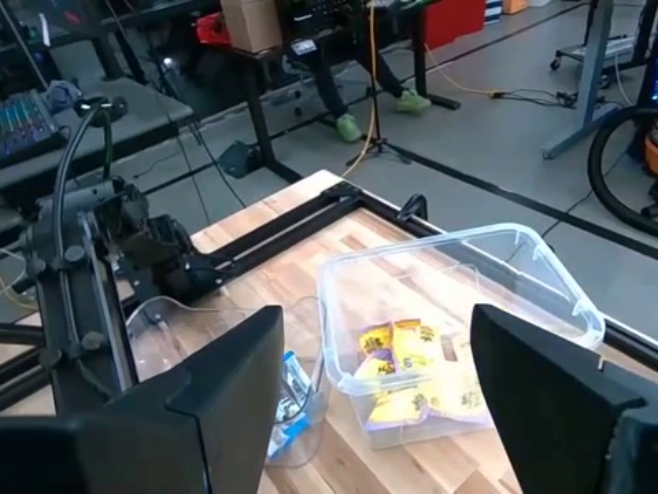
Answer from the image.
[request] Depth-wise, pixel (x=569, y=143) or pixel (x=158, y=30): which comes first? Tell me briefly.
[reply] Pixel (x=569, y=143), by the look of it.
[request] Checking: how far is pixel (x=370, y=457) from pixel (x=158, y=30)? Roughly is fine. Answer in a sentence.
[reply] It's about 3.6 metres.
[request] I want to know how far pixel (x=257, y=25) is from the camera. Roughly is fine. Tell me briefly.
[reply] 2.3 metres.
